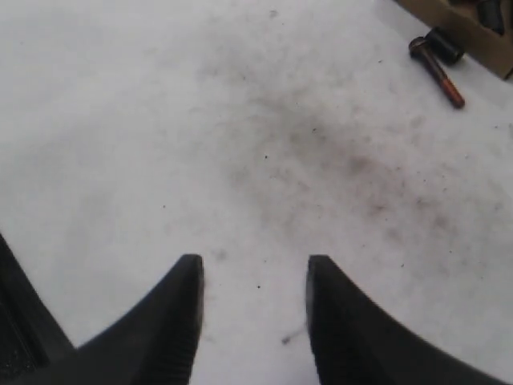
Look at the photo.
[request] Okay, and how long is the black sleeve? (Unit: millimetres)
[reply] about 38 millimeters
